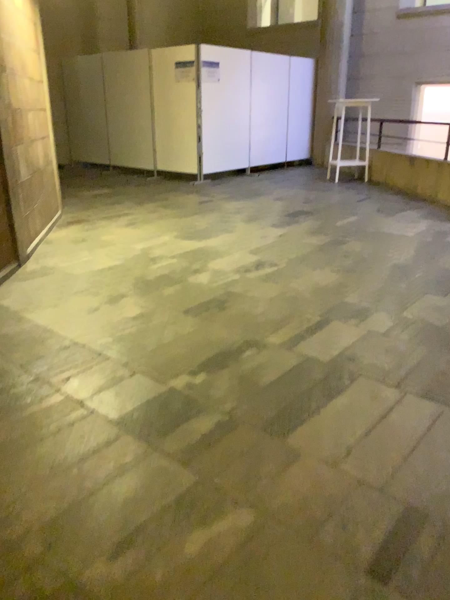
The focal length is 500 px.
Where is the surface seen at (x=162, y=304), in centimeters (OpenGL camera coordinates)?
(-35, -6, -283)

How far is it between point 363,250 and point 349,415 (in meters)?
2.31

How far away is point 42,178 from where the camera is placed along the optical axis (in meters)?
4.36

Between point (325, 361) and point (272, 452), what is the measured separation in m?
0.71

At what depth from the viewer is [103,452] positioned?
163 centimetres

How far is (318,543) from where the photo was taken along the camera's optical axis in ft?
4.25

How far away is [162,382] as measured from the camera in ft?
6.76

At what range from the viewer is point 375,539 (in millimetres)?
1308

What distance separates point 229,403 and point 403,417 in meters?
0.64

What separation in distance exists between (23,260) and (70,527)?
2.57 meters

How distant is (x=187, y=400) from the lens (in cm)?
193

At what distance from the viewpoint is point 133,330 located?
8.25 ft

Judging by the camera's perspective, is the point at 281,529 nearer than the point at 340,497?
Yes

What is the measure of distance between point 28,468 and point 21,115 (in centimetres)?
300

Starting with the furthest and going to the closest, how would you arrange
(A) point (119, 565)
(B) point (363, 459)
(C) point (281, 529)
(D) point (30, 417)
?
(D) point (30, 417)
(B) point (363, 459)
(C) point (281, 529)
(A) point (119, 565)

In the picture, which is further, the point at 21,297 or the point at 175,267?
the point at 175,267

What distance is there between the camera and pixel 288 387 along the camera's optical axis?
203 cm

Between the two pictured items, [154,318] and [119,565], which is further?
[154,318]

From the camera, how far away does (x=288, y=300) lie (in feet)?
9.60

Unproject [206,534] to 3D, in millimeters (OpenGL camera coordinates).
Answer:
(-47, -639, -1320)

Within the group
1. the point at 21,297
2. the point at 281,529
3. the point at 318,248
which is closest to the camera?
the point at 281,529

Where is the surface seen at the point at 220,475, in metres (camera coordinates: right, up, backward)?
(-0.01, -0.56, -1.53)

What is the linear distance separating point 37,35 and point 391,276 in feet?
12.6
